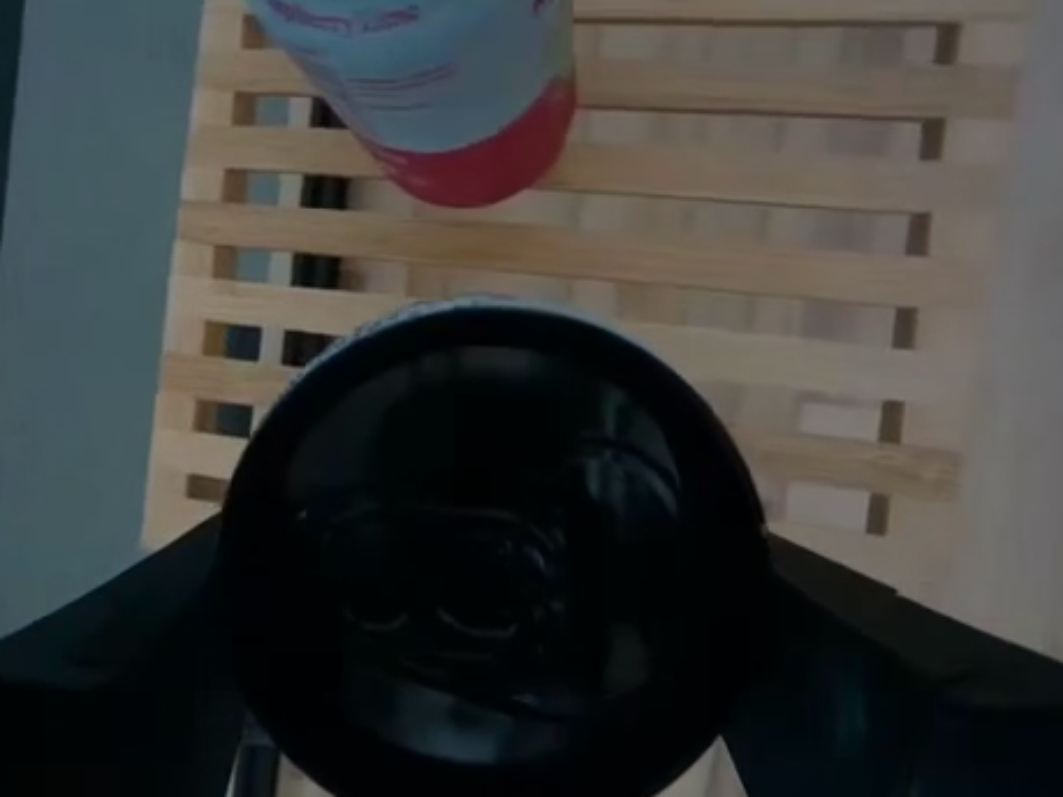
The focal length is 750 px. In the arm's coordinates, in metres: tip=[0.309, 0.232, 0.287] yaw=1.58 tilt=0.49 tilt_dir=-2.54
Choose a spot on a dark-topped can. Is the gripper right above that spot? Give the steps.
Dark-topped can: at (492, 557)
Going straight down, the gripper lands at: (490, 541)
Error right in the picture ≈ 0.006 m
Error up in the picture ≈ 0.002 m
Picture right, in the arm's axes = (cos(yaw), sin(yaw)) = (cos(1.58), sin(1.58)) = (-0.009, 1.000)
Picture up, in the arm's axes = (-sin(yaw), cos(yaw)) = (-1.000, -0.009)
Move = error right · picture right + error up · picture up = 0.006 · (-0.009, 1.000) + 0.002 · (-1.000, -0.009) = (-0.002, 0.006) m
Target = tip + move = (0.309, 0.232) + (-0.002, 0.006) = (0.307, 0.238) m
Distance to move = √((-0.002)² + 0.006²) = 0.006 m
Lined up (within 0.02 m)? 0.006 < 0.02, so yes
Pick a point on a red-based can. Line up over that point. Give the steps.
Red-based can: at (418, 91)
Going straight down, the gripper lands at: (490, 541)
Error right in the picture ≈ -0.021 m
Error up in the picture ≈ 0.085 m
Picture right, in the arm's axes = (cos(yaw), sin(yaw)) = (cos(1.58), sin(1.58)) = (-0.009, 1.000)
Picture up, in the arm's axes = (-sin(yaw), cos(yaw)) = (-1.000, -0.009)
Move = error right · picture right + error up · picture up = -0.021 · (-0.009, 1.000) + 0.085 · (-1.000, -0.009) = (-0.085, -0.022) m
Target = tip + move = (0.309, 0.232) + (-0.085, -0.022) = (0.224, 0.210) m
Distance to move = √((-0.085)² + (-0.022)²) = 0.088 m
Lined up already (within 0.02 m)? 0.088 ≥ 0.02, so no
